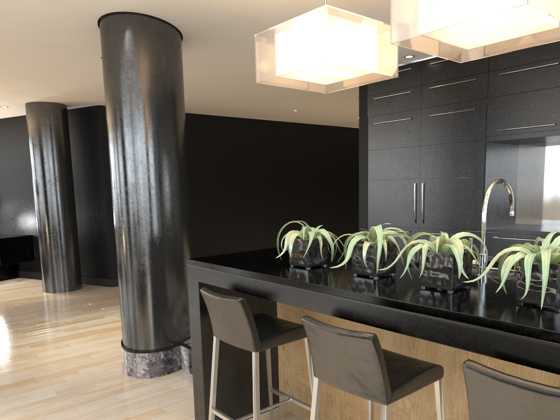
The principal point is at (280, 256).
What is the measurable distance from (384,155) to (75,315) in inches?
162

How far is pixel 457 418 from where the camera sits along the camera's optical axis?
2.24 m

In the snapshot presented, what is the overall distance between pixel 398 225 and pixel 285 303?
3522 mm

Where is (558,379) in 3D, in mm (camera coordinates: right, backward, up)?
(1084, -1878, -481)

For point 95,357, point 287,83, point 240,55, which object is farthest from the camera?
point 240,55

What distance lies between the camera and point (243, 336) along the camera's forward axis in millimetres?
2375

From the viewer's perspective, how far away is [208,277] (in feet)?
8.82

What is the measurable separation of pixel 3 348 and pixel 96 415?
2.07 meters

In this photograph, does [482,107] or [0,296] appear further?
[0,296]

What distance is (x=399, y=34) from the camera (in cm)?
193

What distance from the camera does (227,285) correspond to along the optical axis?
2.54 m

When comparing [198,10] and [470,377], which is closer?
[470,377]

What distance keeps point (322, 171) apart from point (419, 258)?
8.51 metres

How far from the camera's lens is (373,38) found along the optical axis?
243cm

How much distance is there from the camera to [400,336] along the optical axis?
7.99 ft

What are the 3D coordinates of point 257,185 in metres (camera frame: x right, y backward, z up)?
(-0.42, -9.14, 1.34)

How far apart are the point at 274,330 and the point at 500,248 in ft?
9.74

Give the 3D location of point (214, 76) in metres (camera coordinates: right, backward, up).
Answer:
(-0.75, -5.51, 2.05)

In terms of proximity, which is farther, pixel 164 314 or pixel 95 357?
pixel 95 357

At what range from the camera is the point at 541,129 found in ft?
13.7

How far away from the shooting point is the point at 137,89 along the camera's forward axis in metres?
3.54

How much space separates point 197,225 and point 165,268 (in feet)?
15.2

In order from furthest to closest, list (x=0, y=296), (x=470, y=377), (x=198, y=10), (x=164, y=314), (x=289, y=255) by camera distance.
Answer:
(x=0, y=296) → (x=164, y=314) → (x=198, y=10) → (x=289, y=255) → (x=470, y=377)
